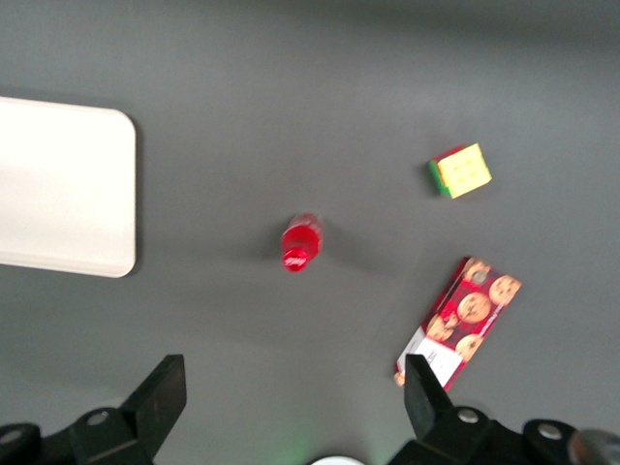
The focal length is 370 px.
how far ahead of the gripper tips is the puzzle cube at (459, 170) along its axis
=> Approx. 380 mm.
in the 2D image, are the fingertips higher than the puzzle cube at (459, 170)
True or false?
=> False.
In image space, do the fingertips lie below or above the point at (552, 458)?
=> Above.
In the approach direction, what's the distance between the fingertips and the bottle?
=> Approx. 317 mm.
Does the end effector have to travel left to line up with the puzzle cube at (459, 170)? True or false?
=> False.
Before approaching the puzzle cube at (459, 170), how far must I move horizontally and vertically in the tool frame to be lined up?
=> 210 mm to the right and 93 mm up.
